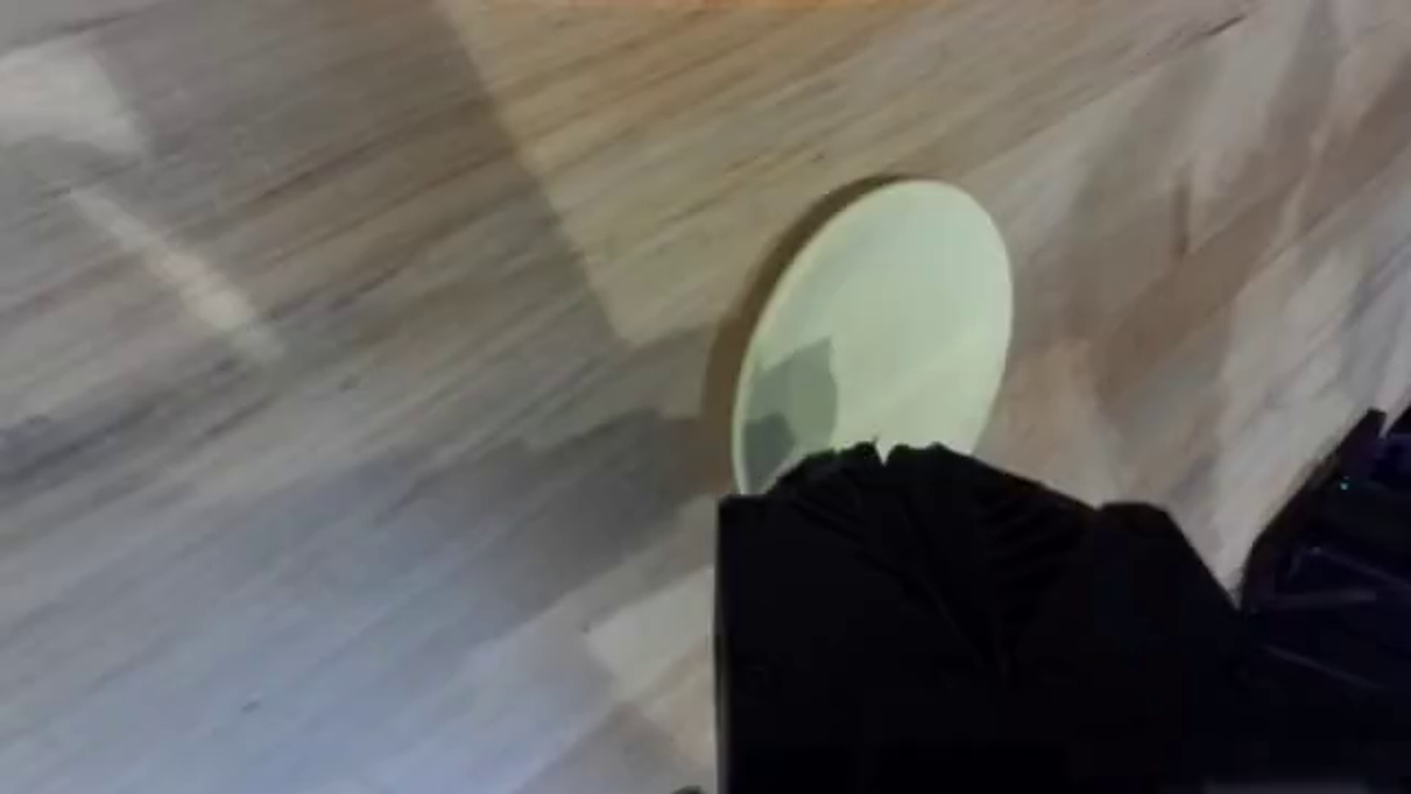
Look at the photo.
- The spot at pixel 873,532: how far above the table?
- 7.8 cm
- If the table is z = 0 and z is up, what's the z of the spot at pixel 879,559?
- 8.3 cm
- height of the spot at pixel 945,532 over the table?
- 8.4 cm
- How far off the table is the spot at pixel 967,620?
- 10.0 cm
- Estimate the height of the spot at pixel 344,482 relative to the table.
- 0.0 cm
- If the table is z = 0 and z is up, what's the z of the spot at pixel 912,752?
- 11.0 cm
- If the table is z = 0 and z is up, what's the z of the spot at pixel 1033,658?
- 11.0 cm
